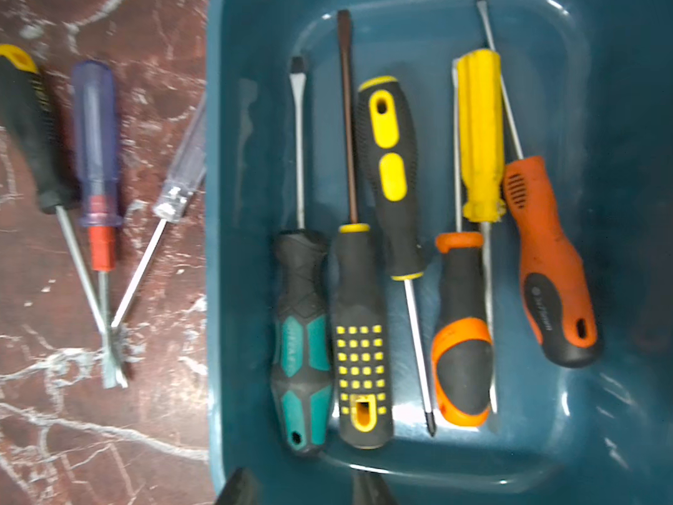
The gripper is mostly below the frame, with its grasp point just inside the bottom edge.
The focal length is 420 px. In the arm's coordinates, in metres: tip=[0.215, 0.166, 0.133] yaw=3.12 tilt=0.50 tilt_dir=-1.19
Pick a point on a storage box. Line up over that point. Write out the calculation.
Storage box: pixel (652, 502)
Where the gripper would land: (346, 373)
Gap right in the image ~ 0.107 m
Gap up in the image ~ -0.028 m
Image right, in the arm's axes = (cos(yaw), sin(yaw)) = (cos(3.12), sin(3.12)) = (-1.000, 0.022)
Image up, in the arm's axes = (-sin(yaw), cos(yaw)) = (-0.022, -1.000)
Move = gap right * image right + gap up * image up = 0.107 * (-1.000, 0.022) + (-0.028) * (-0.022, -1.000) = (-0.106, 0.030) m
New position = tip + move = (0.215, 0.166) + (-0.106, 0.030) = (0.109, 0.196) m
Distance to move = sqrt((-0.106)**2 + 0.030**2) = 0.110 m
Already lined up (within 0.02 m)? 0.110 >= 0.02, so no
